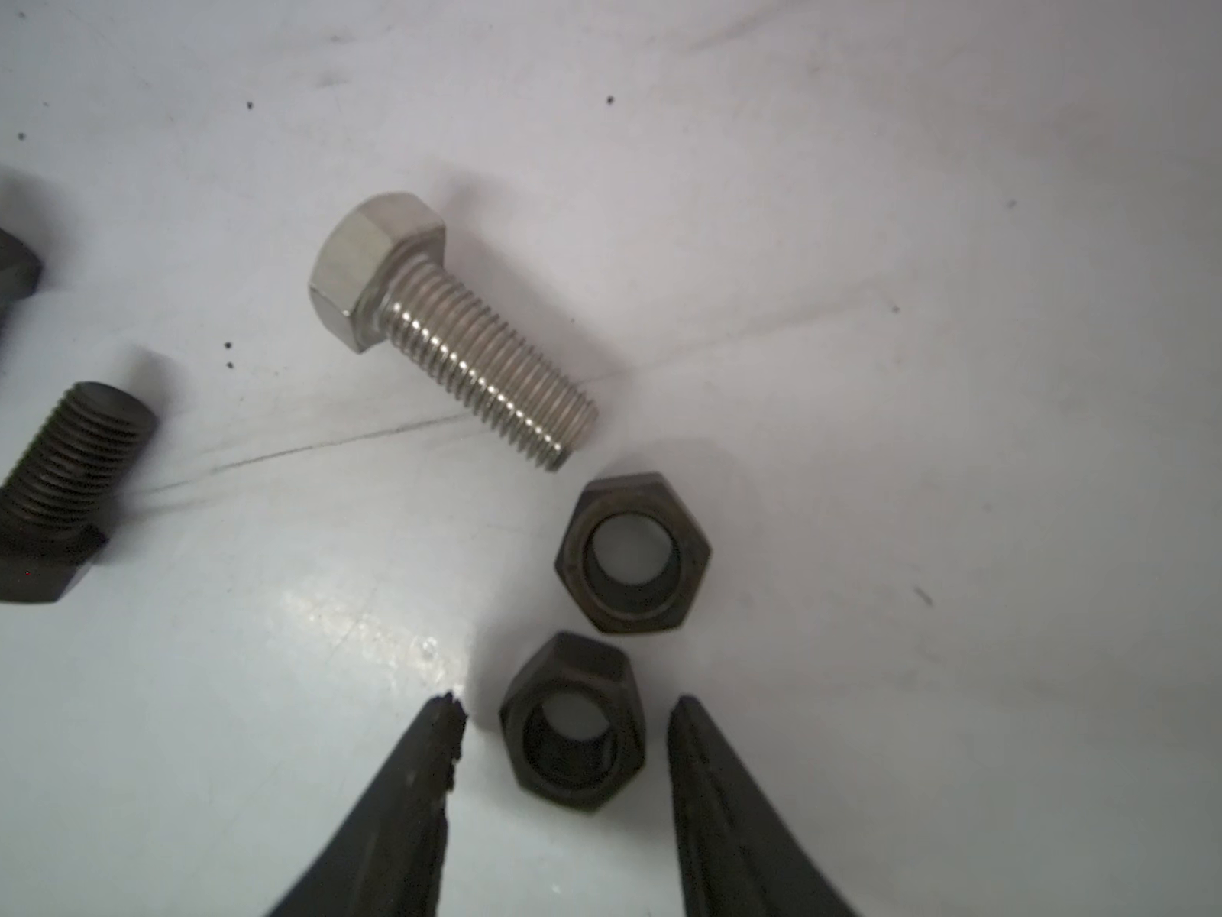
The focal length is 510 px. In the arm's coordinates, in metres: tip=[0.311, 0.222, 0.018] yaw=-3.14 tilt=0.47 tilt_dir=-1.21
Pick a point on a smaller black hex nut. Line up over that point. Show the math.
Smaller black hex nut: pixel (573, 772)
Going straight down, the gripper lands at: (550, 726)
Offset right in the picture: about 0.005 m
Offset up in the picture: about -0.007 m
Picture right, in the arm's axes = (cos(yaw), sin(yaw)) = (cos(-3.14), sin(-3.14)) = (-1.000, -0.002)
Picture up, in the arm's axes = (-sin(yaw), cos(yaw)) = (0.002, -1.000)
Move = offset right * picture right + offset up * picture up = 0.005 * (-1.000, -0.002) + (-0.007) * (0.002, -1.000) = (-0.005, 0.007) m
Goal = tip + move = (0.311, 0.222) + (-0.005, 0.007) = (0.306, 0.229) m
Length of the move = sqrt((-0.005)^2 + 0.007^2) = 0.009 m
Lined up before the move (within 0.02 m)? 0.009 < 0.02, so yes
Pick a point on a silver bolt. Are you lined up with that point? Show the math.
Silver bolt: pixel (385, 291)
Going straight down, the gripper lands at: (550, 726)
Offset right in the picture: about -0.024 m
Offset up in the picture: about 0.072 m
Picture right, in the arm's axes = (cos(yaw), sin(yaw)) = (cos(-3.14), sin(-3.14)) = (-1.000, -0.002)
Picture up, in the arm's axes = (-sin(yaw), cos(yaw)) = (0.002, -1.000)
Move = offset right * picture right + offset up * picture up = -0.024 * (-1.000, -0.002) + 0.072 * (0.002, -1.000) = (0.024, -0.072) m
Goal = tip + move = (0.311, 0.222) + (0.024, -0.072) = (0.335, 0.150) m
Length of the move = sqrt(0.024^2 + (-0.072)^2) = 0.076 m
Lined up (within 0.02 m)? 0.076 >= 0.02, so no
